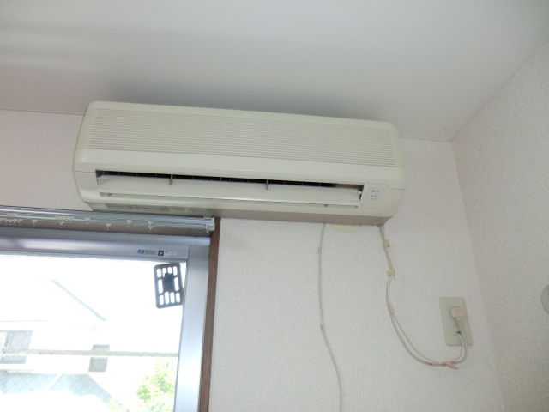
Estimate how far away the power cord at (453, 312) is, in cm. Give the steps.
Edges: (380, 226), (456, 369)
Physical span ≈ 41.8 cm
Span in pixels = sqrt((456 - 380)^2 + (369 - 226)^2) = 162 px
Focal length ≈ 380 px
Depth = focal length * physical span / span in pixels = 380 * 41.8 / 162 = 98.0 cm
